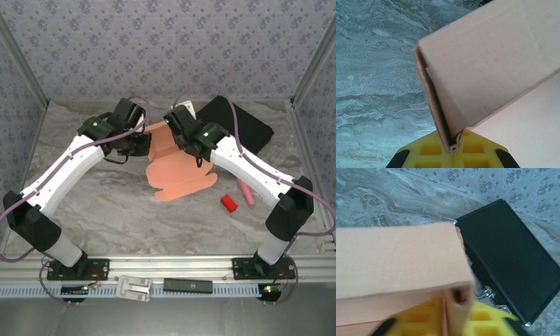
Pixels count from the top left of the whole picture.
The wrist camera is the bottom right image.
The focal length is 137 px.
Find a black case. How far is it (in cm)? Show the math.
Pixel: (511, 262)
Opposite edges: (468, 213), (545, 306)
Span in the image = √((545 − 468)² + (306 − 213)²) = 121 px
Physical span ≈ 29.1 cm
Distance from the camera = focal length × physical span / span in the image = 137 × 29.1 / 121 = 32.9 cm
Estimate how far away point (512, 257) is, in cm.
34.1
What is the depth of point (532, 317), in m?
0.30
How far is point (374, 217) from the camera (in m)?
0.36
